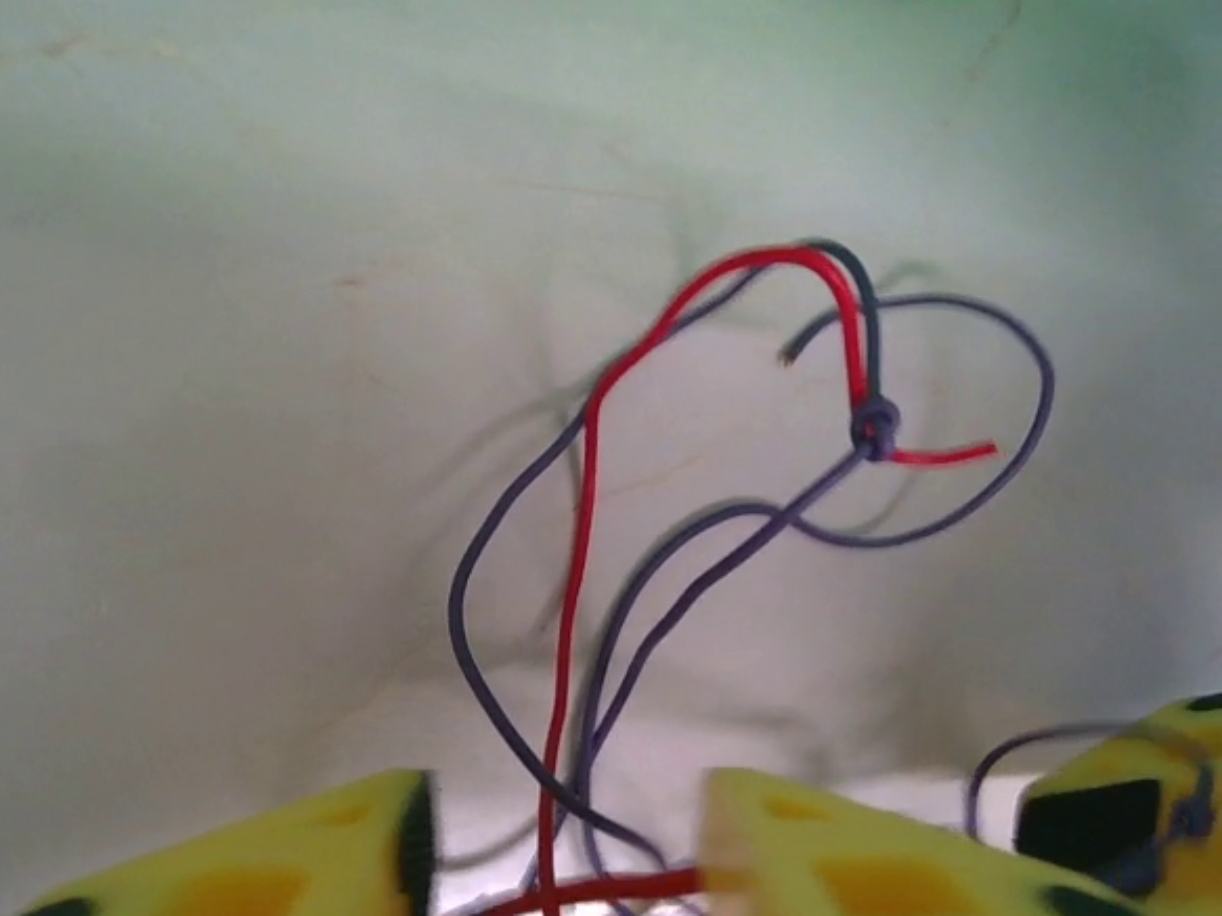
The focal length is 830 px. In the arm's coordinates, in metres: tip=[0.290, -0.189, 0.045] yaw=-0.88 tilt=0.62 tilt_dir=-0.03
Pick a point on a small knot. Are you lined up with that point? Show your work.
Small knot: at (873, 430)
Spot straight below the gripper: (482, 745)
Error right in the picture ~ 0.072 m
Error up in the picture ~ 0.047 m
Picture right, in the arm's axes = (cos(yaw), sin(yaw)) = (cos(-0.88), sin(-0.88)) = (0.637, -0.771)
Picture up, in the arm's axes = (-sin(yaw), cos(yaw)) = (0.771, 0.637)
Move = error right * picture right + error up * picture up = 0.072 * (0.637, -0.771) + 0.047 * (0.771, 0.637) = (0.082, -0.026) m
New position = tip + move = (0.290, -0.189) + (0.082, -0.026) = (0.372, -0.215) m
Distance to move = sqrt(0.082**2 + (-0.026)**2) = 0.086 m
Lined up (within 0.02 m)? 0.086 >= 0.02, so no
